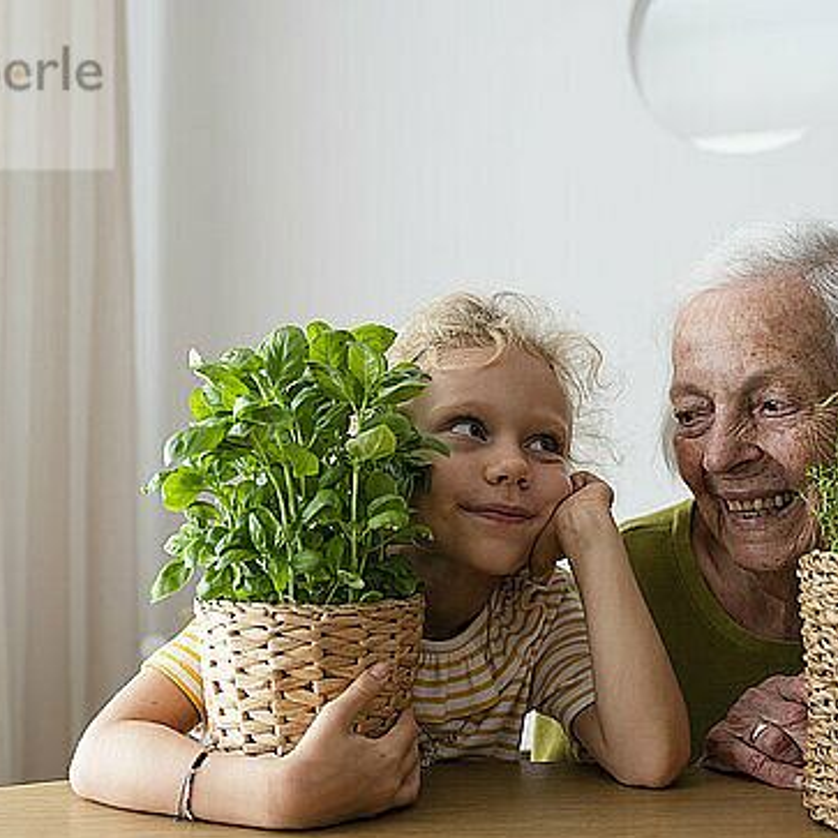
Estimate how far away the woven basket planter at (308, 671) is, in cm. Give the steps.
Edge pixels: (199, 670), (417, 670)
Physical span ≈ 15.3 cm
Span in pixels = 417 - 199 = 218 px
Focal length ≈ 1400 px
Depth = focal length · physical span / span in pixels = 1400 · 15.3 / 218 = 98.3 cm
